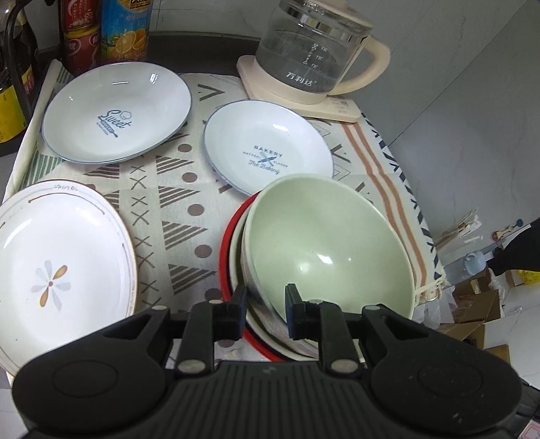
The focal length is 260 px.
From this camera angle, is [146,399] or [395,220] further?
[395,220]

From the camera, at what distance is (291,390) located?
50 mm

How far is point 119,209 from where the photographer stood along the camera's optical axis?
0.774ft

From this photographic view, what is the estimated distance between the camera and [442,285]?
0.39 m

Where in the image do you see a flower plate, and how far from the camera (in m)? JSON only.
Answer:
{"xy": [54, 267], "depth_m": 0.182}

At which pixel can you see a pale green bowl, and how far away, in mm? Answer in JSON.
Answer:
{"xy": [326, 246], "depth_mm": 225}

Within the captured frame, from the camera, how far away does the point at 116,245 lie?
0.672ft

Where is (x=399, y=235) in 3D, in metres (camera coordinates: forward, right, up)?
(0.369, 0.201, -0.024)

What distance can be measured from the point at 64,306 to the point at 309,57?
409 mm

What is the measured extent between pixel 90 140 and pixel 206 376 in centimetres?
32.1

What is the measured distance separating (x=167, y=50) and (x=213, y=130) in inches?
8.76

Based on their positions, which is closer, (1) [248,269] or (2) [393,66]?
(1) [248,269]

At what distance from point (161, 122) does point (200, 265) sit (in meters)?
0.19

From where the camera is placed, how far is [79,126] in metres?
0.26

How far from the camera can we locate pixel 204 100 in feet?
1.14

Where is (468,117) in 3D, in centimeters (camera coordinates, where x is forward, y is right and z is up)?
(67.2, 70.2, 36.6)

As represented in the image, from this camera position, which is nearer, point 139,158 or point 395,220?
point 139,158

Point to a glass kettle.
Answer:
(316, 54)

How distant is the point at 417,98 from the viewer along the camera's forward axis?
754mm

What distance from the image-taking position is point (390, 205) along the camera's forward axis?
1.269 ft
